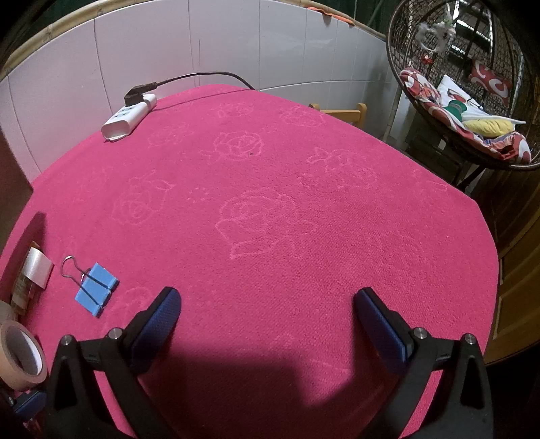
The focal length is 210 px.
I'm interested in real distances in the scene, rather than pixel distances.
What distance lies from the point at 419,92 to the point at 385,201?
875 mm

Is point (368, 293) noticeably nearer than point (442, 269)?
Yes

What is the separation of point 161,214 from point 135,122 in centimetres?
21.5

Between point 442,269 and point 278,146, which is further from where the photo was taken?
point 278,146

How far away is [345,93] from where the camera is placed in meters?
0.779

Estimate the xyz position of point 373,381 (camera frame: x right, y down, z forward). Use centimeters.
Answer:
(6.1, 8.9, 8.4)

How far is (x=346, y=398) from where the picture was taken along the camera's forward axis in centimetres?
7.9

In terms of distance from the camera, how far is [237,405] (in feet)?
0.260

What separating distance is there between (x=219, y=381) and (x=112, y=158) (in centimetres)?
27.1

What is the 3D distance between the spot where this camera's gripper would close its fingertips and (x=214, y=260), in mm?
39

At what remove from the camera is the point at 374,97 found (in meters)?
1.003

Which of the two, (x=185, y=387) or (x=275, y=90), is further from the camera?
(x=275, y=90)

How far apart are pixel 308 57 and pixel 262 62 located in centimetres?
21.0

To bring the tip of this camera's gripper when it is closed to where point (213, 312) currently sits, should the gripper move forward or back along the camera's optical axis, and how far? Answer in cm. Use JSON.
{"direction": "back", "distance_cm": 1.8}

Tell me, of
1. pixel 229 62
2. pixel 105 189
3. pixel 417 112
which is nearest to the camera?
pixel 105 189

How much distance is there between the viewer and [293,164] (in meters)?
0.191

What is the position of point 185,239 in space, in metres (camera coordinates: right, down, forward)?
(-0.058, 0.008, 0.138)

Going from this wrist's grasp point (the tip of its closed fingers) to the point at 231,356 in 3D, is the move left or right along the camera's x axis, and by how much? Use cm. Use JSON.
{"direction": "left", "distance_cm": 2.1}

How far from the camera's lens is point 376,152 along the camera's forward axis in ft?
0.708

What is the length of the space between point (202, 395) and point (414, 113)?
213.7cm

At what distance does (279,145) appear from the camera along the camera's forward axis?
8.25 inches

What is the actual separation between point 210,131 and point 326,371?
10.24 inches

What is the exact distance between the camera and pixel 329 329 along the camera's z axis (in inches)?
4.16

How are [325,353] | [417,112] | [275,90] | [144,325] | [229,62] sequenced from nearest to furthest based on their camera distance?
[144,325], [325,353], [229,62], [275,90], [417,112]

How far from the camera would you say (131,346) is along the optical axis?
6.0 centimetres

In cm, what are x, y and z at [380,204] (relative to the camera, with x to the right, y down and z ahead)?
(9.9, -2.1, 16.4)

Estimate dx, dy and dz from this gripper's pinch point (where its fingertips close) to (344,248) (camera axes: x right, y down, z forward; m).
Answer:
(0.052, -0.022, 0.009)
